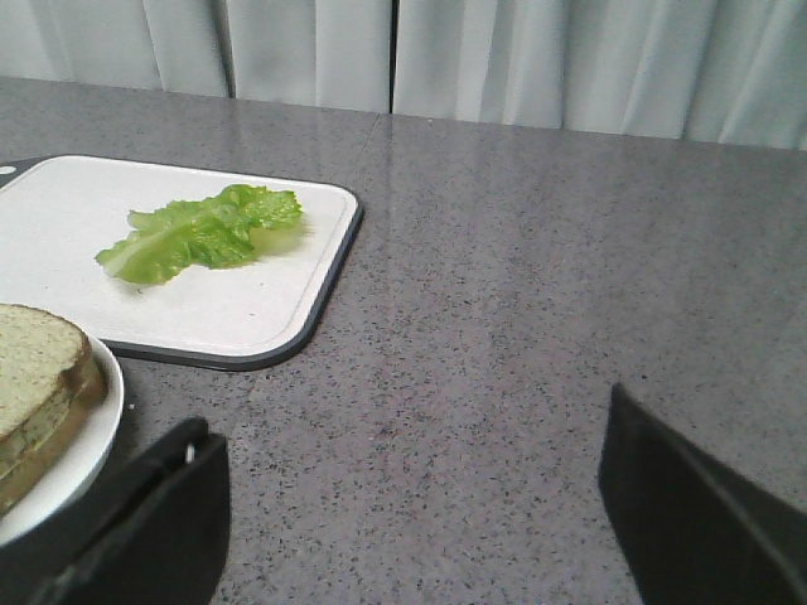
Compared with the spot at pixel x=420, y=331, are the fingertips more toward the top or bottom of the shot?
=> The fingertips are nearer the bottom of the shot than the spot at pixel x=420, y=331.
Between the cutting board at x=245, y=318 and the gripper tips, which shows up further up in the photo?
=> The cutting board at x=245, y=318 is further up in the photo.
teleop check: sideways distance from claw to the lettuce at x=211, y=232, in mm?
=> The arm's lateral step to align the jaws with the lettuce at x=211, y=232 is 147 mm to the left.
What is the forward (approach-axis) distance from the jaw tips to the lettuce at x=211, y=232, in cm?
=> Looking down the gripper's axis, the fingertips are behind the lettuce at x=211, y=232 by 35.2 cm.
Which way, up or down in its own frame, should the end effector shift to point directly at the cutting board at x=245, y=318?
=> In the gripper frame, pointing straight at the cutting board at x=245, y=318 requires the gripper to move down.
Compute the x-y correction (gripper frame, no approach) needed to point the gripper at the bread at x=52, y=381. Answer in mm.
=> Aligning the claw with the bread at x=52, y=381 in the gripper frame takes 176 mm to the left and 81 mm down.
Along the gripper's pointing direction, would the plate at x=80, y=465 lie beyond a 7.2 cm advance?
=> Yes.
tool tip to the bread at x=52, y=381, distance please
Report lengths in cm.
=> From the end effector fingertips to the bread at x=52, y=381 it is 26.2 cm.
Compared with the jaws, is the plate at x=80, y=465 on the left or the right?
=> The plate at x=80, y=465 is positioned to the gripper's left.
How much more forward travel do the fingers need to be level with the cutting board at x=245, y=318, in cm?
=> In the pointing direction, the distance still to close between the jaws and the cutting board at x=245, y=318 is 27.9 cm.
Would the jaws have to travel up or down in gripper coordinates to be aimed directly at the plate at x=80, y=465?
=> For pointing at the plate at x=80, y=465, the required vertical shift in the gripper frame is down.
